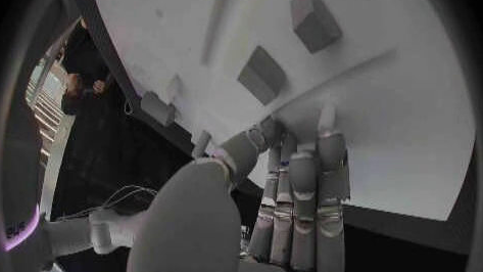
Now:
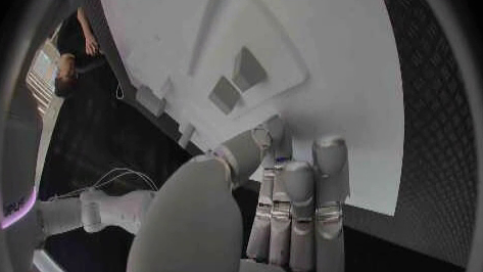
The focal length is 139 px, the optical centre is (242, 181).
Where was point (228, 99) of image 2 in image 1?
[272, 79]
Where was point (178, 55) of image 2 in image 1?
[188, 33]
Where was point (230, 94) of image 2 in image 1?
[272, 72]
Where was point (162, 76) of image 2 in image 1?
[169, 73]
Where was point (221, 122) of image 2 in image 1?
[246, 124]
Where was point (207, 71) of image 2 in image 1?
[232, 47]
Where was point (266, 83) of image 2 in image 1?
[333, 51]
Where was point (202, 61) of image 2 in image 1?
[224, 35]
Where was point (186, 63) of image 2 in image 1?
[200, 42]
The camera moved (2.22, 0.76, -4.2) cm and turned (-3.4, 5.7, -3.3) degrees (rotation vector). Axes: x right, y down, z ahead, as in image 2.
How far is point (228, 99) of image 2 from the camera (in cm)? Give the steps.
In image 1: (272, 79)
Lens distortion: too large to triangulate
Estimated depth ≈ 10.4 cm
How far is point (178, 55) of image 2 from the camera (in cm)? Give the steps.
In image 1: (188, 33)
Lens distortion: too large to triangulate
Estimated depth ≈ 10.6 cm
